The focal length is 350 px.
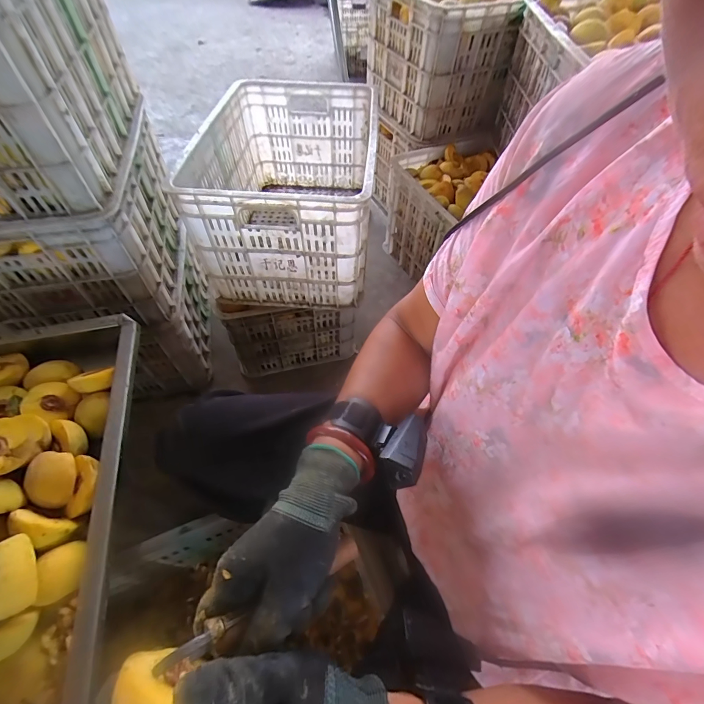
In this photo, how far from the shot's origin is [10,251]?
1.826 feet

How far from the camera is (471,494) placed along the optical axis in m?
0.322

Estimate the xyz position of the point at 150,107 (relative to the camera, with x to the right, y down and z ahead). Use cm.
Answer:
(-101.8, -123.7, 175.9)

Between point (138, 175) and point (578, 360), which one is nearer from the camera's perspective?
point (578, 360)

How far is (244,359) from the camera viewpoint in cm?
91.8

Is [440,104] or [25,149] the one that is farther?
[440,104]

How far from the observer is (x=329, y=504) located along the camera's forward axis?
0.841 ft

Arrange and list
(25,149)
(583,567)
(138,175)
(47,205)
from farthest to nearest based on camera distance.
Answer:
1. (138,175)
2. (47,205)
3. (25,149)
4. (583,567)

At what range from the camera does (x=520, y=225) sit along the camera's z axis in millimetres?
235

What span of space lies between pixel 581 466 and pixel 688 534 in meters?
0.059

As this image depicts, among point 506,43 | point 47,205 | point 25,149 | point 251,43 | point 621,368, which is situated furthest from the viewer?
point 251,43

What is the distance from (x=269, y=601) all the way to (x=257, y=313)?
642 mm

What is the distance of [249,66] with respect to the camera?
2192 millimetres

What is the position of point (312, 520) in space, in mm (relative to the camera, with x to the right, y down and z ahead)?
(-28, 120, 248)

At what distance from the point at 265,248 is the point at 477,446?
53.6 centimetres

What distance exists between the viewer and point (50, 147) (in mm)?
463

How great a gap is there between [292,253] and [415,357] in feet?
1.363

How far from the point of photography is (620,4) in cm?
71.6

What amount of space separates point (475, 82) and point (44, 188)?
0.942m

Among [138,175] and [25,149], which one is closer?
[25,149]

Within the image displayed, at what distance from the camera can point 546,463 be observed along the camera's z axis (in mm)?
250

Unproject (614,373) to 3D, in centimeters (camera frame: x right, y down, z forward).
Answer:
(13.8, 1.1, 18.4)

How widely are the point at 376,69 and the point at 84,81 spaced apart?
0.705 meters
